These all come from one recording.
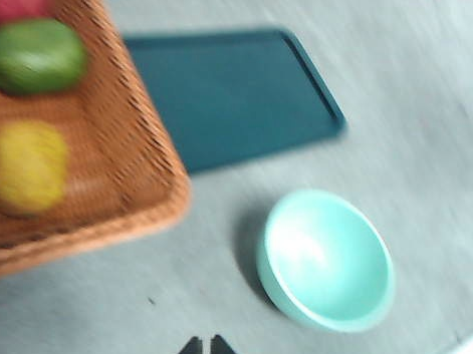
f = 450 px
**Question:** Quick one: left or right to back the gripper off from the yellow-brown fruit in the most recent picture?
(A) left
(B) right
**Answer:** (B) right

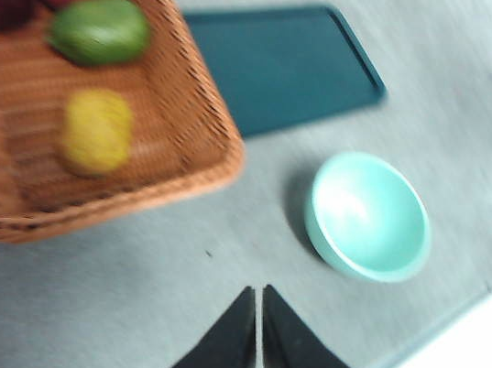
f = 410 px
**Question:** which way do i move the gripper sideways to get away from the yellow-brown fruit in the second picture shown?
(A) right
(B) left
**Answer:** (A) right

